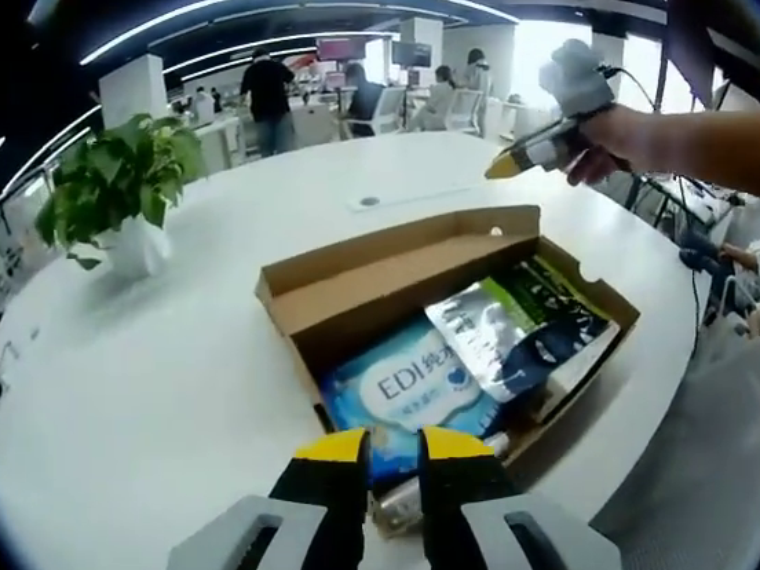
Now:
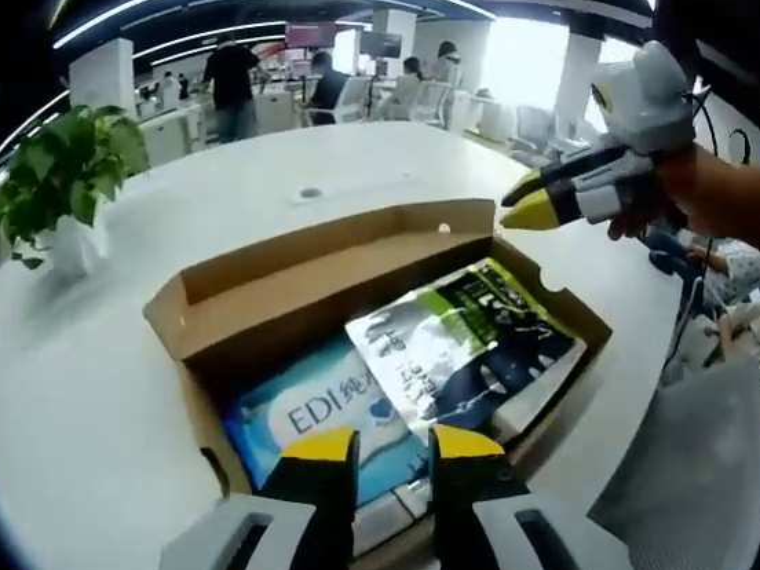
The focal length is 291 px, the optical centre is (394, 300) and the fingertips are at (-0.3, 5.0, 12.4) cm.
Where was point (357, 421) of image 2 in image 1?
[437, 388]
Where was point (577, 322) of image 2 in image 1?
[611, 307]
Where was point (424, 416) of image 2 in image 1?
[493, 378]
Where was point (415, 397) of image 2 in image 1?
[486, 364]
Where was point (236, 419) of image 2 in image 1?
[329, 391]
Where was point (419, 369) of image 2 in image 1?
[487, 343]
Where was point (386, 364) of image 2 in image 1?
[460, 339]
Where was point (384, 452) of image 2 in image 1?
[461, 412]
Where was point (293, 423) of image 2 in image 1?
[383, 391]
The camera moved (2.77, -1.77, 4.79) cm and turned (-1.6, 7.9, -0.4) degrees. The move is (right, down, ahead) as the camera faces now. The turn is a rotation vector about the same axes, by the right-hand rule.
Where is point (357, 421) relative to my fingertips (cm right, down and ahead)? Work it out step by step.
In image 1: (437, 388)
Lens distortion: too large to triangulate
Depth ≈ 18.1 cm
Right of the camera ≈ -2.5 cm
Down from the camera ≈ 8.1 cm
From the fingertips = (right, down, depth) − fingertips = (-2.5, 8.1, 18.1) − (-0.3, 5.0, 12.4) = (-2.2, 3.1, 5.7) cm
Between the fingers? no
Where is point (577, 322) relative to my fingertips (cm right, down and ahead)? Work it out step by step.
In image 1: (611, 307)
Lens distortion: too large to triangulate
Depth ≈ 22.1 cm
Right of the camera ≈ 16.2 cm
Down from the camera ≈ 2.0 cm
From the fingertips = (right, down, depth) − fingertips = (16.2, 2.0, 22.1) − (-0.3, 5.0, 12.4) = (16.5, -3.0, 9.7) cm
Between the fingers? no
